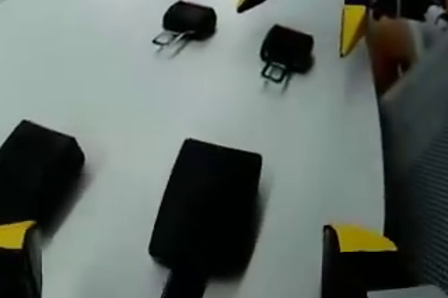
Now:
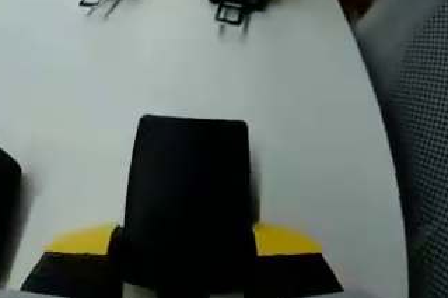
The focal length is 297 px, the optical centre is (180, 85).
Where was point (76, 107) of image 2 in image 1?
[137, 123]
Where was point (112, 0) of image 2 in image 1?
[179, 43]
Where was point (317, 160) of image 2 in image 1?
[318, 200]
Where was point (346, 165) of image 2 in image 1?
[341, 209]
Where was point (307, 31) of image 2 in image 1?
[337, 96]
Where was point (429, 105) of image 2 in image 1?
[429, 173]
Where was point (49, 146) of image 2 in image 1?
[110, 148]
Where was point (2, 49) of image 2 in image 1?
[79, 64]
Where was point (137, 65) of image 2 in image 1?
[192, 100]
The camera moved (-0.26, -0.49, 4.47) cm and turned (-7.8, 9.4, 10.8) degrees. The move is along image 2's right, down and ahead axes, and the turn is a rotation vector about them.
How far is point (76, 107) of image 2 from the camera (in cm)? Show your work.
Match in image 1: (137, 123)
Lens distortion: too large to triangulate
Depth by eye ≈ 17.0 cm
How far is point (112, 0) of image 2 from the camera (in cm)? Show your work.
Match in image 1: (179, 43)
Lens distortion: small
Without the rotation = (179, 43) rotated by (7.8, -9.4, -10.8) degrees = (117, 5)
Disparity in x = 117 − 112 = 5 px, too small to triangulate
Depth by eye ≈ 25.1 cm
